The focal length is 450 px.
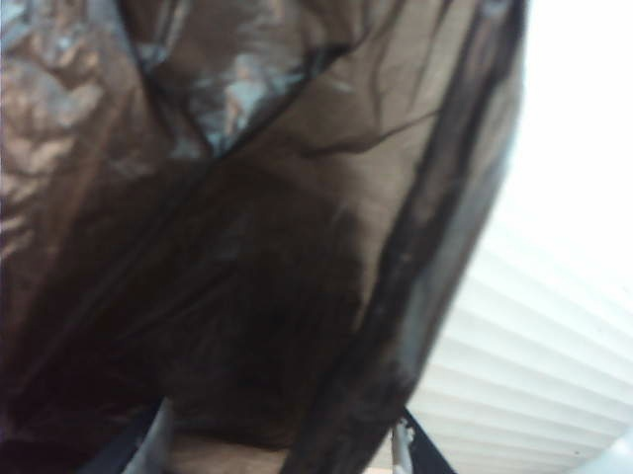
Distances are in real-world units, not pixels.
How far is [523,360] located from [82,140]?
152 millimetres

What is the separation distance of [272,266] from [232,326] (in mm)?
17

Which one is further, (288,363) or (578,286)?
(578,286)

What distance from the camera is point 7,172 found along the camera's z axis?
64mm

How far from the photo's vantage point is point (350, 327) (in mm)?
113

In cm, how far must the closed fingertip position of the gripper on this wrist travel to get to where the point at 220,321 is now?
2.3

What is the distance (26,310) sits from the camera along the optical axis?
0.244ft

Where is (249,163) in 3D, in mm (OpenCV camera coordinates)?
(-13, -13, 82)

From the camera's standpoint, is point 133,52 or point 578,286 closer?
point 133,52

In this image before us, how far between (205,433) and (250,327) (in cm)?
3.5

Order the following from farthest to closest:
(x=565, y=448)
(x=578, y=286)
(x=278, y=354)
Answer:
(x=565, y=448) → (x=578, y=286) → (x=278, y=354)

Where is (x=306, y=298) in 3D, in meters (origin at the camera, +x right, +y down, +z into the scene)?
(-0.004, 0.015, 0.104)

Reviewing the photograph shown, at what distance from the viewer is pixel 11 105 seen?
0.203 feet

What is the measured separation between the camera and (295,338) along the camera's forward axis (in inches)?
4.27

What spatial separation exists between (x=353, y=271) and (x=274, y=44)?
2.15 inches

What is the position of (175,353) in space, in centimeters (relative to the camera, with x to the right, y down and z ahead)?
(-3.1, 2.5, 9.6)

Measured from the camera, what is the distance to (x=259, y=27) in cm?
6.8

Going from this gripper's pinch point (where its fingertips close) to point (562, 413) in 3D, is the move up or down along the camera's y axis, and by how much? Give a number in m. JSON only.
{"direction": "down", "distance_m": 0.036}

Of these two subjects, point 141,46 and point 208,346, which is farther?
point 208,346

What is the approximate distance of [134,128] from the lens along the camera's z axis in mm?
66

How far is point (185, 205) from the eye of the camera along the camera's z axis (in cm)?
8.1

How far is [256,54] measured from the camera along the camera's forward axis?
69 millimetres

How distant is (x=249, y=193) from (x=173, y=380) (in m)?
0.05

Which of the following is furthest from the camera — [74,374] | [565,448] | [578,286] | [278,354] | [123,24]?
[565,448]

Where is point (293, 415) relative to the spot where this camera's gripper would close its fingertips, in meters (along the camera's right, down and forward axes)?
(0.001, 0.011, 0.025)

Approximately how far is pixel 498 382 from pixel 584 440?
8.4 centimetres

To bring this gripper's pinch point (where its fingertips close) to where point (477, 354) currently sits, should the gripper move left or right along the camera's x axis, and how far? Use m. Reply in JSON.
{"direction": "right", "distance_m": 0.059}
